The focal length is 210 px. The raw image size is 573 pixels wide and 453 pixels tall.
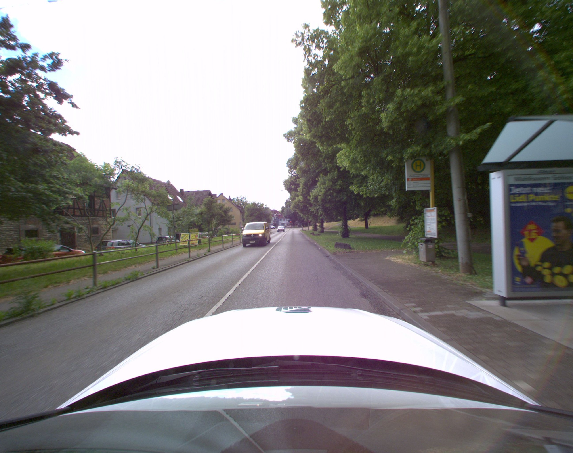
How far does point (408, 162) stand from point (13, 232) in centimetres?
2451

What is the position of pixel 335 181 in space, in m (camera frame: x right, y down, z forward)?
(3.52, -3.34, 16.81)

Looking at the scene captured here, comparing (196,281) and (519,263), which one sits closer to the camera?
(519,263)

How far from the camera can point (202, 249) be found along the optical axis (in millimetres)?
14775

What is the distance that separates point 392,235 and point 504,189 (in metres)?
20.3

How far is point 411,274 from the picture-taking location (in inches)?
232

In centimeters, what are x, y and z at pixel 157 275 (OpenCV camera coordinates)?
(-446, 166, 720)

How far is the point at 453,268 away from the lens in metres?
6.08

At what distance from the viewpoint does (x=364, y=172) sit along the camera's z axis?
7622 mm

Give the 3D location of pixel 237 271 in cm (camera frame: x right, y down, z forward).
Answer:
(-183, 158, 738)

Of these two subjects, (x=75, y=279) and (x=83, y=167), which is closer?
(x=75, y=279)

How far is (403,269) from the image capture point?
258 inches

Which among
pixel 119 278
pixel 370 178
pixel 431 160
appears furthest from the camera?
pixel 370 178

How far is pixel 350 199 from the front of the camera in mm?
16449

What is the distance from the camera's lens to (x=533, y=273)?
11.3 feet

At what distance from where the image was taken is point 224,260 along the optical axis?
999 cm

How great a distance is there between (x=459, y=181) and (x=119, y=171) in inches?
557

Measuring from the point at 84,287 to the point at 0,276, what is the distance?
3.68m

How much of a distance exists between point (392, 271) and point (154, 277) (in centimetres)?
742

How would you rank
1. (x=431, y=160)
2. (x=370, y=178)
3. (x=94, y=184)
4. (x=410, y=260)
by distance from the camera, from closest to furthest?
(x=431, y=160), (x=410, y=260), (x=370, y=178), (x=94, y=184)

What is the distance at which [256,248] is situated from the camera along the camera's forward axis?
15.1m

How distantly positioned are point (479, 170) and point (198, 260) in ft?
34.6

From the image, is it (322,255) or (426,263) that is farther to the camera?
(322,255)
